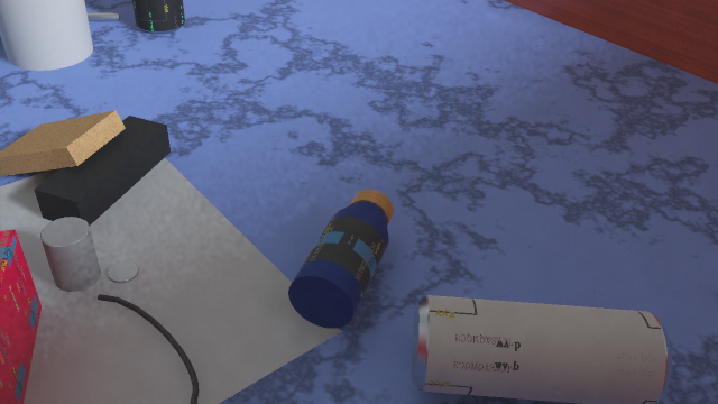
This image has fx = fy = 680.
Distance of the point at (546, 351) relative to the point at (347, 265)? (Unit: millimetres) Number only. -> 125
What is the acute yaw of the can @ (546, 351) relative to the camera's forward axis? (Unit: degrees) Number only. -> 89
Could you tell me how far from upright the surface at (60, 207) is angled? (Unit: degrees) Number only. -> 0
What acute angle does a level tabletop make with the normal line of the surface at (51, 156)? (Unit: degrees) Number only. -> 1
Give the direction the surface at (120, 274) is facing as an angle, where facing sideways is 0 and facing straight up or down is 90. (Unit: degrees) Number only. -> 90
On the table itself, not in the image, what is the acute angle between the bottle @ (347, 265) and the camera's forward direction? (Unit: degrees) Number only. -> 17
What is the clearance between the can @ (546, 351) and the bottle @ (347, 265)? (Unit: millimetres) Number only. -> 35
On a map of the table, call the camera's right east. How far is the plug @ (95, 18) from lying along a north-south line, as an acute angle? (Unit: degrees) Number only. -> 83
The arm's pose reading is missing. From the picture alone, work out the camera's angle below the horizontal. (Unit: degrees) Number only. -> 38
